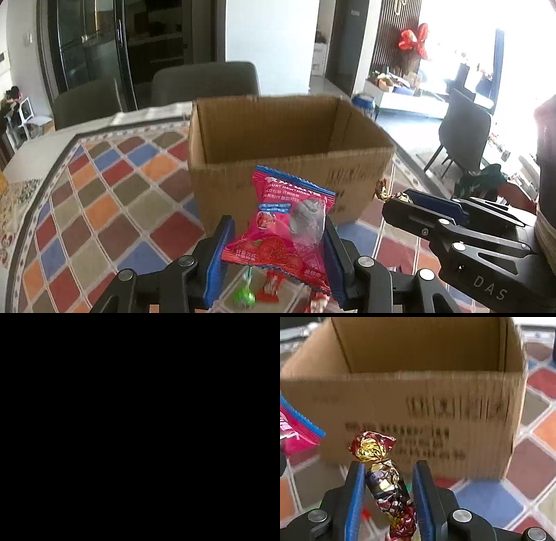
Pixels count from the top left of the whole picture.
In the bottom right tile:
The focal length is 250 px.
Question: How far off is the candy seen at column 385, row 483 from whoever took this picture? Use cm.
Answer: The depth is 11.5 cm.

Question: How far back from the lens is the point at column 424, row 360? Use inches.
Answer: The point at column 424, row 360 sits about 13.4 in away.

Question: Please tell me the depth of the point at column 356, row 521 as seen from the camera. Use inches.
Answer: I'd say 3.3 in.

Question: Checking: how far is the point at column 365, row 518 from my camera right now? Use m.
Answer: About 0.271 m.

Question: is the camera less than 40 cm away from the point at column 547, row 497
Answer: Yes.

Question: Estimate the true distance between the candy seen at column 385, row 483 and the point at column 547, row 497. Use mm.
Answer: roughly 221 mm

